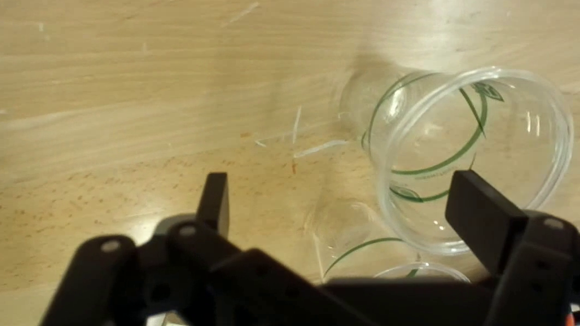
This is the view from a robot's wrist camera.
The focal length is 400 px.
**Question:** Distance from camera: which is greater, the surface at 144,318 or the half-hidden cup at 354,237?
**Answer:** the half-hidden cup at 354,237

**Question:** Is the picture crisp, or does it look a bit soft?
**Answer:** A bit soft and grainy

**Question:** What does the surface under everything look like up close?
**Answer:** It has a light wood grain with small darker flecks in places.

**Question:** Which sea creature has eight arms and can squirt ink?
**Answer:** An octopus

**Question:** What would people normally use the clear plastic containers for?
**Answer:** Holding drinks

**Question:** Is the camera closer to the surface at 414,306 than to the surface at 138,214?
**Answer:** yes

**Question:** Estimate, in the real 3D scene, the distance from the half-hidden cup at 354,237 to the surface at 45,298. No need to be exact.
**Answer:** approximately 10 inches

